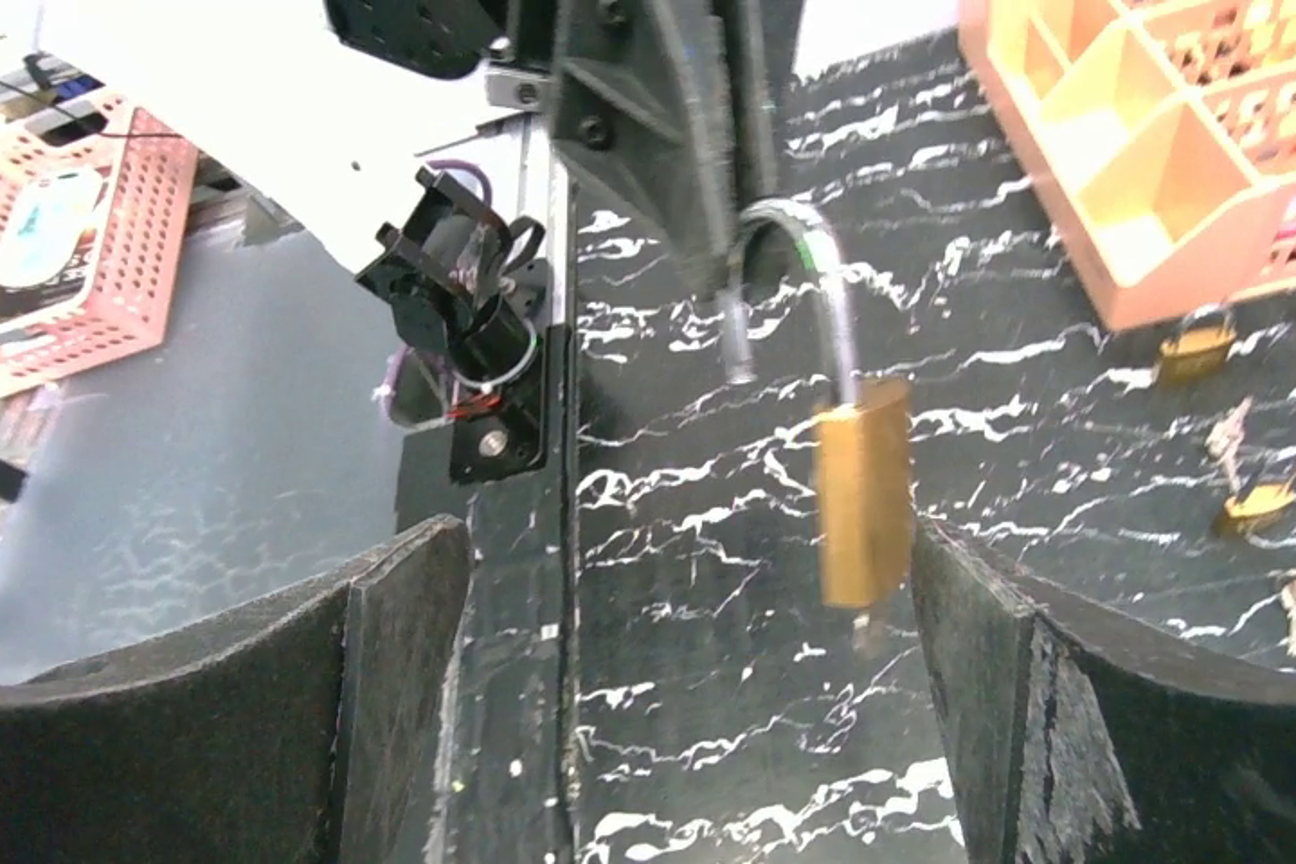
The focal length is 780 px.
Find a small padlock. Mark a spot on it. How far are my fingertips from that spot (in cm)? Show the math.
Where the fingertips would meet: at (685, 532), depth ≈ 14.9 cm
Small padlock: at (1194, 351), depth ≈ 41.1 cm
Ahead = object depth - fingertip depth = 41.1 - 14.9 = 26.2 cm
Right of the fingertips ≈ 25.6 cm
Down from the fingertips ≈ -6.4 cm
Total distance = sqrt(ahead^2 + right^2 + down^2) = sqrt(26.2^2 + 25.6^2 + (-6.4)^2) = 37.2 cm
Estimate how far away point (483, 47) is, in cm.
28.4
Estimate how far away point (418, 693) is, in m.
0.123
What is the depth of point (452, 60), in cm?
29.5
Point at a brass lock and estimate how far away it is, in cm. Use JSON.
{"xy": [866, 508], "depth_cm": 15.0}
